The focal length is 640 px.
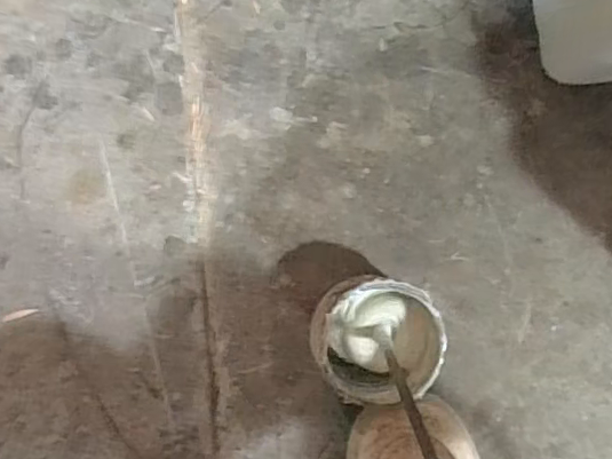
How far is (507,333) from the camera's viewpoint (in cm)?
46.5

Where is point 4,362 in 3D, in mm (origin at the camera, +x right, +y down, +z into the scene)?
(-203, 89, 427)

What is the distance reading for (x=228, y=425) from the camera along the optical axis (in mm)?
444

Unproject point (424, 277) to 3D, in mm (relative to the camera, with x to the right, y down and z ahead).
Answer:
(87, 35, 459)

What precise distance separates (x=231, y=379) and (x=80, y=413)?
0.10m

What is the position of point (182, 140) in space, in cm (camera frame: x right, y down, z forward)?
(-8.4, -6.1, 44.1)

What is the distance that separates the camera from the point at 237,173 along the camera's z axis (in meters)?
0.45

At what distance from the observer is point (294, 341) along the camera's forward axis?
0.45 meters

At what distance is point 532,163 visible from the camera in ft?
1.54

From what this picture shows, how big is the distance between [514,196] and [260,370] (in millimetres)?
224

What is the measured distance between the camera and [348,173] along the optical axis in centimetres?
45.4

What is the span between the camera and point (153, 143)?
1.438ft

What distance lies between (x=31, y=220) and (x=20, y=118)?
0.07 meters

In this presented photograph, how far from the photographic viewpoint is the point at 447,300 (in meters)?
0.46

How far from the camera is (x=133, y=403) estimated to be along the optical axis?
435mm

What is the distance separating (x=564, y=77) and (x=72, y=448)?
16.55 inches

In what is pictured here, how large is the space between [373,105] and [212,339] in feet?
0.66

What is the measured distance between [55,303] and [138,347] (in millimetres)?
63
